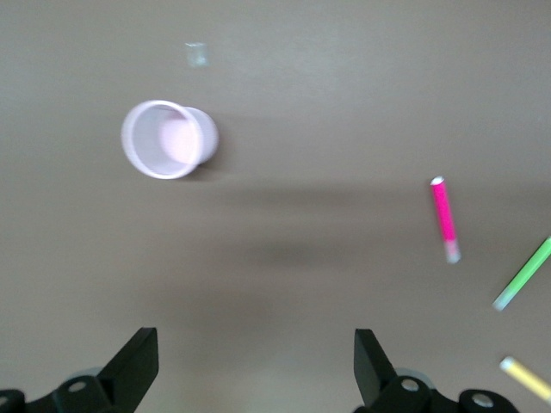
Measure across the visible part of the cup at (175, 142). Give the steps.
Actual span ≈ 11.3 cm
Edge pixels: (122, 128), (213, 153)
Apparent span = √((213 - 122)² + (153 - 128)²) = 94 px
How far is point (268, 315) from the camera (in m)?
0.55
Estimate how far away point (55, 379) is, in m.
0.60
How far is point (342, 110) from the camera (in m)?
0.45
